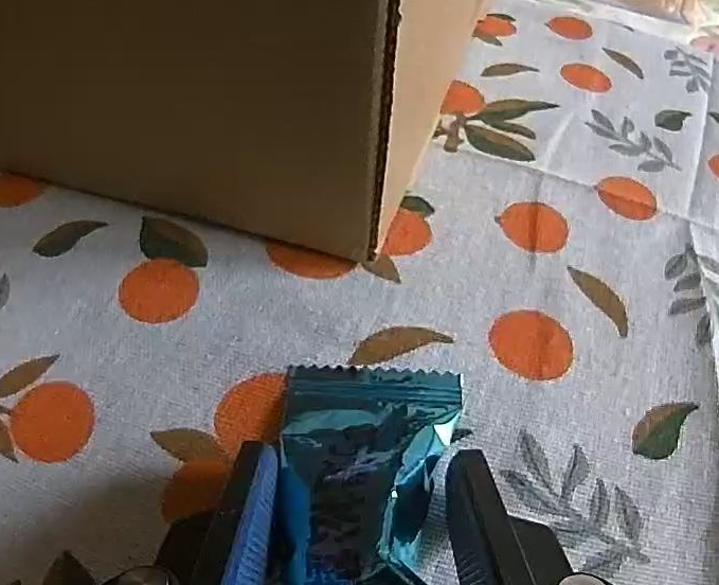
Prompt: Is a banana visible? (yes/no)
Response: No

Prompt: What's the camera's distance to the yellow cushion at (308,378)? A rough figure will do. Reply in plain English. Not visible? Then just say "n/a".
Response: n/a

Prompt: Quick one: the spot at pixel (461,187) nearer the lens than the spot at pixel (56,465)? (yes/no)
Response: No

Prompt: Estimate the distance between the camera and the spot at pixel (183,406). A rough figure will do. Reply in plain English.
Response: Seen from the camera, the spot at pixel (183,406) lies at a depth of 14 cm.

